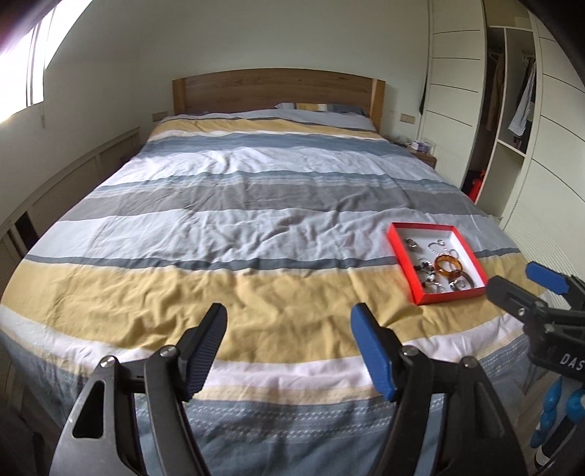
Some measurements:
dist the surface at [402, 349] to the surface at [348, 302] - 28.8 cm.
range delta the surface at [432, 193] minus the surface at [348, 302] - 35.0 cm.
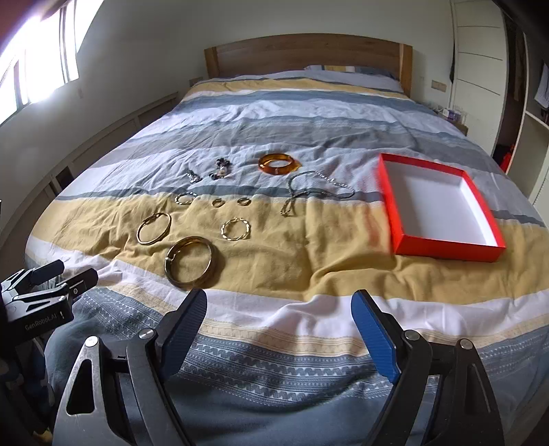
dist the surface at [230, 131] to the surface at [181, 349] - 64.0 cm.
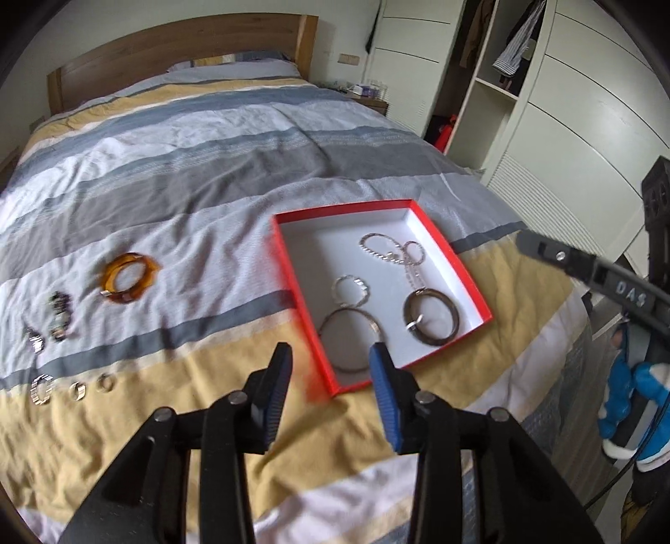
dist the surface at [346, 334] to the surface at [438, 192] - 36.3 cm.
